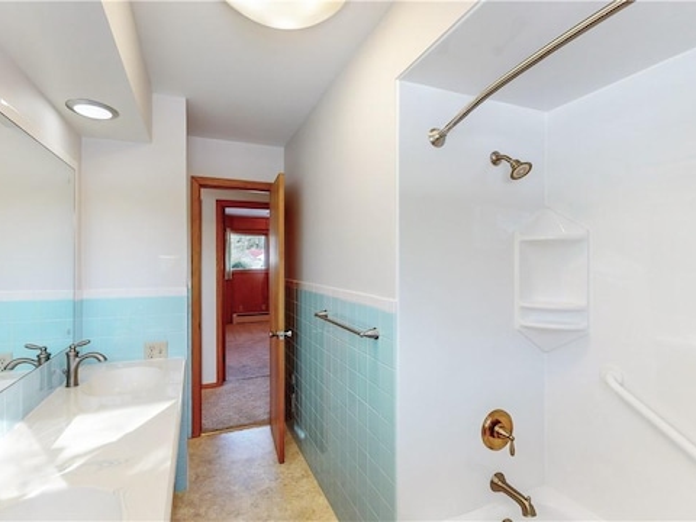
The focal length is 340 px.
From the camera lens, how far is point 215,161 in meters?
2.63

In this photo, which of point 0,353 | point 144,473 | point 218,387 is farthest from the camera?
point 218,387

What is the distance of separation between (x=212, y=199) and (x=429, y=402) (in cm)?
336

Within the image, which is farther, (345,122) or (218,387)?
(218,387)

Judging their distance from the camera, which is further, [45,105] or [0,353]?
[45,105]

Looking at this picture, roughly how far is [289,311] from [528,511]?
1945mm

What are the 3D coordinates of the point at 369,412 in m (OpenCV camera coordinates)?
(0.08, 0.65, 1.46)

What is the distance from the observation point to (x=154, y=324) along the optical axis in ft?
6.43

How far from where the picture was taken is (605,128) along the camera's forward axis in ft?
4.55

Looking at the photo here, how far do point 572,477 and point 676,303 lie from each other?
0.85m

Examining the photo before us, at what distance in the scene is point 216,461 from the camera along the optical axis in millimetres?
2268

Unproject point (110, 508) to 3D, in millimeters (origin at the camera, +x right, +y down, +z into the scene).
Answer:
(-615, 639, 844)

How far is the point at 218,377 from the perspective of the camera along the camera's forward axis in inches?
142

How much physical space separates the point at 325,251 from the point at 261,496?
4.88 ft

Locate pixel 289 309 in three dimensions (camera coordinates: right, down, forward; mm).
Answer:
(-496, 401, 2779)

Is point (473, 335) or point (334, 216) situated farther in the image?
point (334, 216)

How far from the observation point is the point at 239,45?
4.96 ft

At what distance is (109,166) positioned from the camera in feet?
6.17

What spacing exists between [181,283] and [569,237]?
2.02 metres

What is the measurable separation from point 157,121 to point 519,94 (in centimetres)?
191

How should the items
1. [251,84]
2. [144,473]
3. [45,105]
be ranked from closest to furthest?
[144,473]
[45,105]
[251,84]

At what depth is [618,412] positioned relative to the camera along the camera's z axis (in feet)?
4.43

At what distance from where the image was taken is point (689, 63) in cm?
116
